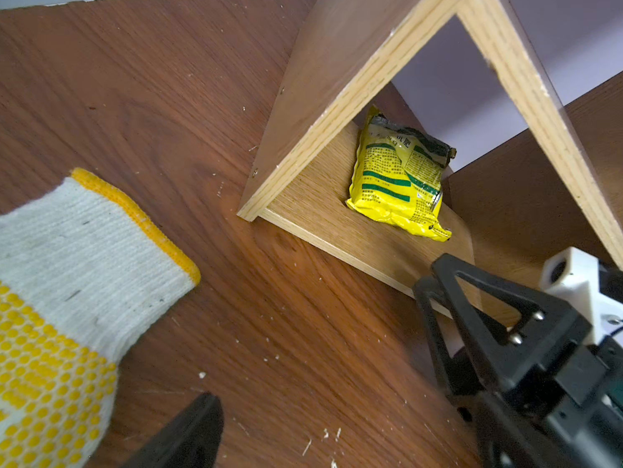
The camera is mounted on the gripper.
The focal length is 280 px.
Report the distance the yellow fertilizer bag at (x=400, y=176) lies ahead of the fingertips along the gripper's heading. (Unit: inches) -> I'd say 7.8 inches.
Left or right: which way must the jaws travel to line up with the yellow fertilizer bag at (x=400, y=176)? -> For the yellow fertilizer bag at (x=400, y=176), it's right.
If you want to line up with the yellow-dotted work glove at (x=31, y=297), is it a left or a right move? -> Left!
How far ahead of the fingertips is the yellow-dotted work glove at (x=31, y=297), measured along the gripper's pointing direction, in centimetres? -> About 2.9 centimetres, forward only.
